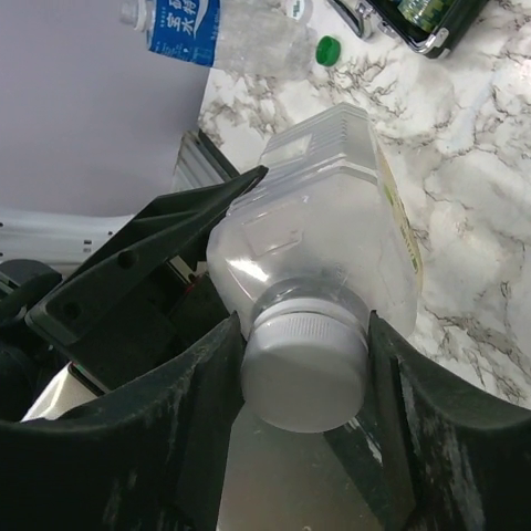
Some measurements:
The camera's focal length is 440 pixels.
A laser rangefinder at the camera fires one pulse that strikes both the bottle at <311, 251> and the green cap at <328, 50>. Does the reflection off the bottle at <311, 251> come back earlier?
=> yes
First claim: the bottle at <311, 251> is not nearer the camera than the green cap at <328, 50>. Second claim: the green cap at <328, 50> is not nearer the camera than the bottle at <311, 251>. Which is accurate, the first claim or the second claim?
=> the second claim
